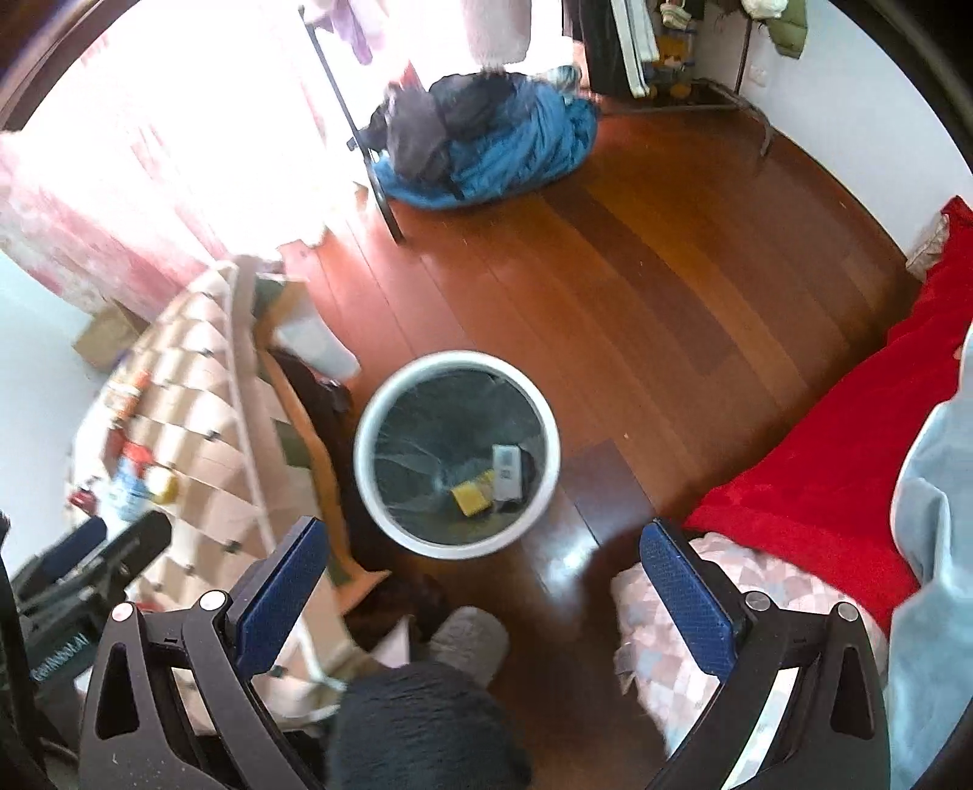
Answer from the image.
(1) Tell me the width of the white-rimmed trash bin in the real world. Answer in m. Leave out the unit.
Solution: 0.250
(2) Quick one: the white-rimmed trash bin or the grey slipper, which is farther out from the camera?
Solution: grey slipper
(3) Compute the depth of the checkered cushion in camera coordinates. Answer in m. Leave out the unit.
Solution: 0.246
